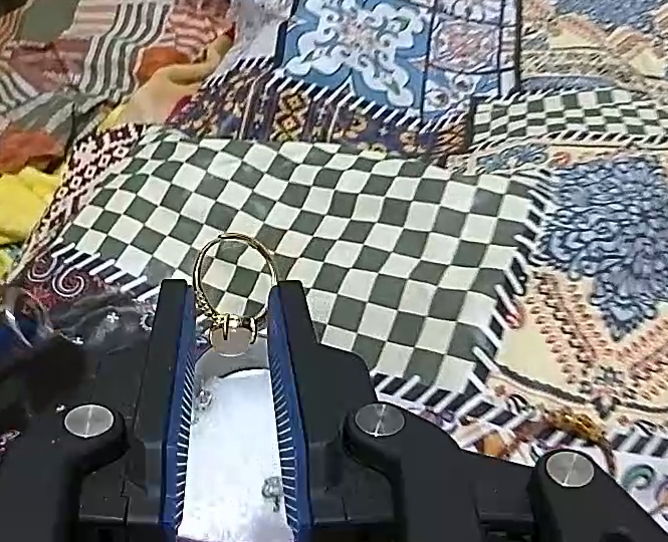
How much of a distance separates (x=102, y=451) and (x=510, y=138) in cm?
39.6

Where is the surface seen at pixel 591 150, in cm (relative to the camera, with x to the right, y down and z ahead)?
(17.0, -7.1, 37.7)

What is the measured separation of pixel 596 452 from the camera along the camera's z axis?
22.7cm

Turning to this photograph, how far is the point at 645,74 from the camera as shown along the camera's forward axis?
0.49m

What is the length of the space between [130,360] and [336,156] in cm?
26.6

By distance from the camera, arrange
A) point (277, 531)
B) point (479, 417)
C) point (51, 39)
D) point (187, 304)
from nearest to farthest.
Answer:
point (187, 304), point (277, 531), point (479, 417), point (51, 39)

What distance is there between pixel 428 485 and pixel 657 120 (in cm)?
42.4

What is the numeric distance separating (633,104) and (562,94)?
6.6cm

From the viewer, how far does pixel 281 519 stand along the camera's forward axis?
220 mm

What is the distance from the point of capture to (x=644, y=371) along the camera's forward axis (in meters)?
0.25

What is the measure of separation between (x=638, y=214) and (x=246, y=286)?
8.07 inches

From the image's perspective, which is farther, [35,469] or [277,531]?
[277,531]

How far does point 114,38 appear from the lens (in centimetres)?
84.3

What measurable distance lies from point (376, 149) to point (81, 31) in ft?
2.23

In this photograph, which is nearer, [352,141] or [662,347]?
[662,347]

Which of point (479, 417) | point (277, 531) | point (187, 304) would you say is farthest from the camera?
point (479, 417)

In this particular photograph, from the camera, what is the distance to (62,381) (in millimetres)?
149

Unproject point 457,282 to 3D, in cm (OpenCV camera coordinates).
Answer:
(5.5, 0.6, 27.5)

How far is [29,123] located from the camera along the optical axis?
27.63 inches

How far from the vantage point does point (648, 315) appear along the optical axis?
26.8 cm

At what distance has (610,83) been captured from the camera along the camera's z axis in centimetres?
47.6

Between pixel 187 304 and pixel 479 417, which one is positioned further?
pixel 479 417

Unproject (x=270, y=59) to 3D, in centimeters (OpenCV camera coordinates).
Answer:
(-5.2, -17.8, 50.2)
